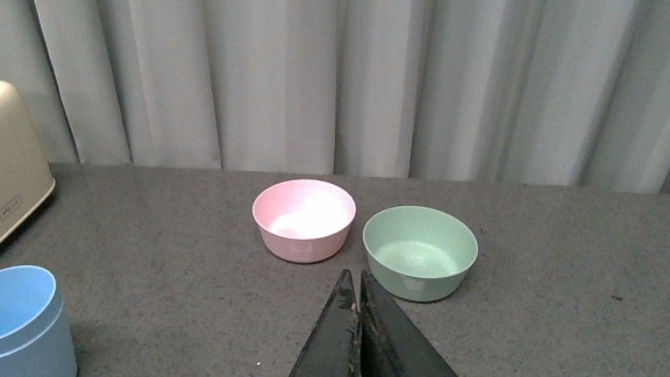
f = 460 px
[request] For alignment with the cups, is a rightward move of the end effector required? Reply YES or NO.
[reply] NO
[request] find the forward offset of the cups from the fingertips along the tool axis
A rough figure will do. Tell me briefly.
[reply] 140mm from the fingertips.
